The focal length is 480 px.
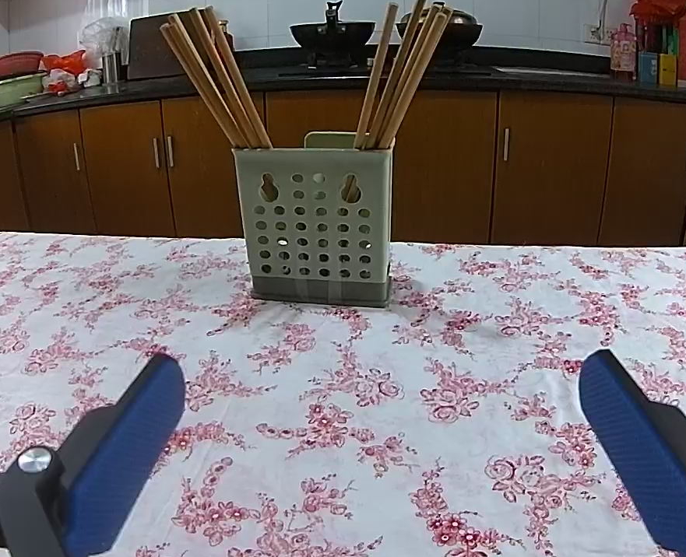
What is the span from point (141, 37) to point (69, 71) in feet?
1.385

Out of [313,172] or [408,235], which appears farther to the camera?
[408,235]

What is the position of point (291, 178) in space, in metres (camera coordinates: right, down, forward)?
(-0.042, -0.081, 0.382)

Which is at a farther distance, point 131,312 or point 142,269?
point 142,269

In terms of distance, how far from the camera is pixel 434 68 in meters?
1.505

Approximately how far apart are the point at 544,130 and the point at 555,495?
56.35 inches

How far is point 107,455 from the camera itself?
7.7cm

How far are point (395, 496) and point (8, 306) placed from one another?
1.408ft

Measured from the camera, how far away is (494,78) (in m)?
1.366

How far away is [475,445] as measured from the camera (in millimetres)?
272

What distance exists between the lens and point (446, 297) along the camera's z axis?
0.438 metres

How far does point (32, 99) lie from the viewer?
176.1 centimetres

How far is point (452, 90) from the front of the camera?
54.63 inches

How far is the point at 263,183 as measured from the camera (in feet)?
1.275

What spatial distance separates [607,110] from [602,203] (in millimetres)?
333

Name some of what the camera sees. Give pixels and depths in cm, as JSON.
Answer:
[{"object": "wok", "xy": [343, 34], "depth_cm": 149.2}, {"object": "pale green perforated utensil holder", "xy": [318, 229], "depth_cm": 40.3}]

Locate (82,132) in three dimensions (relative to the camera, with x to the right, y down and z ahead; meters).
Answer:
(-0.997, -0.519, 1.558)

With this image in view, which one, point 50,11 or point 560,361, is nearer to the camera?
point 560,361
